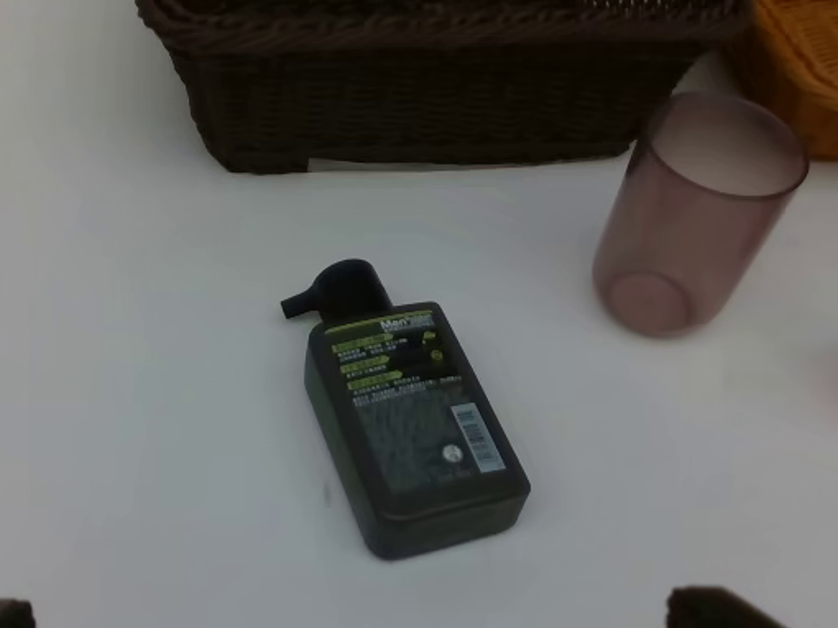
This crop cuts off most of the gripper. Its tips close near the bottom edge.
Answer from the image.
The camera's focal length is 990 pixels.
Question: Could you tell me how far to the left or right the dark green flask at [411, 428] is from the fingers? Use mm. Leave out the unit. Count right as positive.
Answer: 34

Question: From the wrist camera, does the dark basket at [442, 97] show up left or right of the gripper?
Answer: right

Question: Checking: how far is the cup at [694, 214] from my camera right now? Use mm. Leave out the unit.
Answer: 412

Question: Is the cup at [694, 214] located at the right of the gripper, in this picture?
Answer: yes

Question: How far forward along the tool axis does the dark green flask at [411, 428] sit relative to the gripper's fingertips? Use mm. Leave out the unit.
Answer: 253

